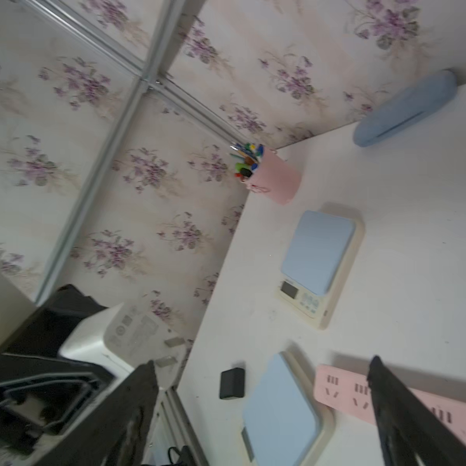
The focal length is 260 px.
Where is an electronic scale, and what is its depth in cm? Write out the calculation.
Location: (326, 241)
Edges: (297, 314), (336, 216)
Span in the image = sqrt((336 - 297)^2 + (314 - 216)^2) = 105 px
Physical span: about 16.9 cm
Depth = focal length * physical span / span in the image = 260 * 16.9 / 105 = 41.8 cm
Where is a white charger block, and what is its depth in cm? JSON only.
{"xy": [121, 338], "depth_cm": 15.3}
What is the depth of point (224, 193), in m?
0.85
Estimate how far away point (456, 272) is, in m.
0.30
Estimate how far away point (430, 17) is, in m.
0.36
